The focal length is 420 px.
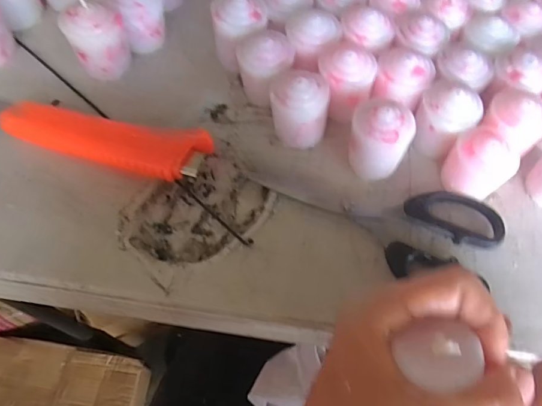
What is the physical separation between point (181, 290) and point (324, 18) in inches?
8.04

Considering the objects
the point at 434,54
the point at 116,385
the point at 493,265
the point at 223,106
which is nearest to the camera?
the point at 493,265

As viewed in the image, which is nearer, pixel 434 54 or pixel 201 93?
pixel 434 54

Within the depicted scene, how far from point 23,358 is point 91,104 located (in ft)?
2.212

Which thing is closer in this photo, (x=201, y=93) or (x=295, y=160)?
(x=295, y=160)

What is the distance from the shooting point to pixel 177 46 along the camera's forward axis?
0.341 meters

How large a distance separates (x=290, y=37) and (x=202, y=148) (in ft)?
0.328

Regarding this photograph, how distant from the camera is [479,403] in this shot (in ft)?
0.454

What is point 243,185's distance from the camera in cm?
28.7

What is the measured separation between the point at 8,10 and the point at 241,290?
10.62 inches

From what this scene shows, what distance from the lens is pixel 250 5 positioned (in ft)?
0.975

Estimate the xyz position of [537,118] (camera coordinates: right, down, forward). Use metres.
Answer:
(0.168, -0.054, 0.256)

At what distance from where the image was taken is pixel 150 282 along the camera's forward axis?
254 mm

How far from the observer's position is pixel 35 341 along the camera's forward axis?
2.641ft

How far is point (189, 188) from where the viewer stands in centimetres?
28.5

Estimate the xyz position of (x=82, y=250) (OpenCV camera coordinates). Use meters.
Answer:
(-0.114, 0.028, 0.266)

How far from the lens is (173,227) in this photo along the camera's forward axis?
0.897 ft

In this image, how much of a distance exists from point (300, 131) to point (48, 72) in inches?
7.69

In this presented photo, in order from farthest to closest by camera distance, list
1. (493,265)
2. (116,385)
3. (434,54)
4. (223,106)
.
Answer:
(116,385) > (223,106) > (434,54) > (493,265)

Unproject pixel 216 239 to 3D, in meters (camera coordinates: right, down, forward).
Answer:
(-0.035, 0.023, 0.272)

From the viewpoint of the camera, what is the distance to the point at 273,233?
267 mm
